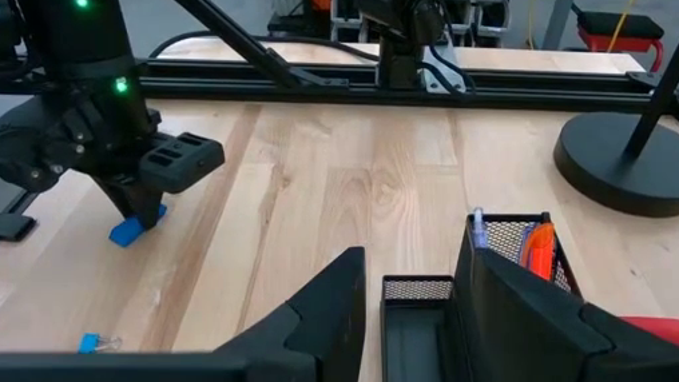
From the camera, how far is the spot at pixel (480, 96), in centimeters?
The depth is 53.1 centimeters.
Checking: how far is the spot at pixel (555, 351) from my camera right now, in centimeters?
I'd say 6.3 centimeters.
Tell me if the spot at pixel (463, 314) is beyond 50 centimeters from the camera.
no
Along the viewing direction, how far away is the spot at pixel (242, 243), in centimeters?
Maybe 38.7 centimeters.
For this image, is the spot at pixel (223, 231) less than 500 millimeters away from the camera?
yes
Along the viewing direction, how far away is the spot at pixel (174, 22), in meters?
2.726 meters, roughly.
